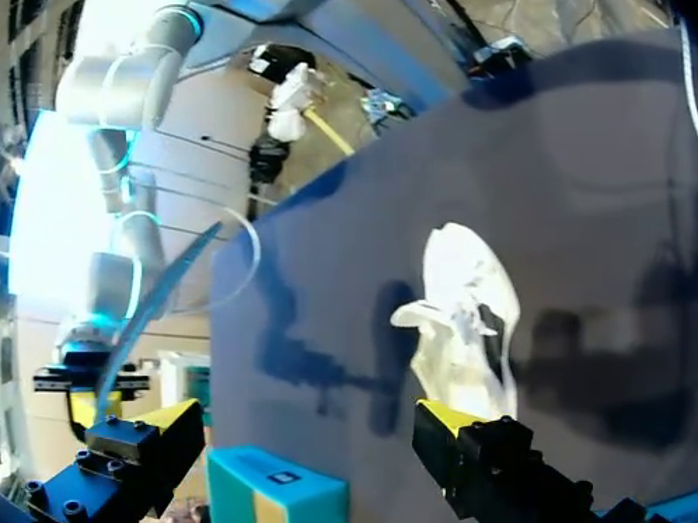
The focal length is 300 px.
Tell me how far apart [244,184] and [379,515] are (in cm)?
256.3

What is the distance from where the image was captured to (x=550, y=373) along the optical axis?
27.6 cm

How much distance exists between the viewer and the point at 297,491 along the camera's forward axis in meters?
0.386

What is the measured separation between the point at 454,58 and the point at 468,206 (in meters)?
0.608

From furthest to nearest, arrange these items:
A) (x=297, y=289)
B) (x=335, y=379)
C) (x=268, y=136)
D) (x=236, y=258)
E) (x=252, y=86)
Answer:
(x=252, y=86)
(x=268, y=136)
(x=236, y=258)
(x=297, y=289)
(x=335, y=379)

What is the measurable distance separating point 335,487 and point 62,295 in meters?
1.733

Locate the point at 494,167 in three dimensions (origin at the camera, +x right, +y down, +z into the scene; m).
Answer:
(0.213, -0.139, 0.381)

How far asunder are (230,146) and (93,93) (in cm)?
237.3

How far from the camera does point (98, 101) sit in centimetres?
25.0

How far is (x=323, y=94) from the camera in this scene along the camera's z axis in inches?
85.65

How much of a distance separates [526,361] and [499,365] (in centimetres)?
5.4

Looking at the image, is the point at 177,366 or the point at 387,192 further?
the point at 177,366

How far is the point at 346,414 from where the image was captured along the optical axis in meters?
0.473

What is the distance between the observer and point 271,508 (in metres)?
0.539

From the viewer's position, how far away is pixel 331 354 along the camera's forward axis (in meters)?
0.533

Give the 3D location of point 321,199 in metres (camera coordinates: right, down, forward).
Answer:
(-0.058, -0.137, 0.644)

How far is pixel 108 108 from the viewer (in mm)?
267

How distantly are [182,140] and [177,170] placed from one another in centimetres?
28.2

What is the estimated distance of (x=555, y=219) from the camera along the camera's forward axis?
309mm

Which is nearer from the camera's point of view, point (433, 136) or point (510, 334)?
point (510, 334)

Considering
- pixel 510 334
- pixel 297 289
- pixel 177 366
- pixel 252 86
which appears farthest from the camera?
pixel 252 86

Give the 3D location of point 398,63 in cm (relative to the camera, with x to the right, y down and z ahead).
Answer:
(15.1, -53.4, 66.4)

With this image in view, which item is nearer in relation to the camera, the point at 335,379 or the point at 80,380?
the point at 80,380
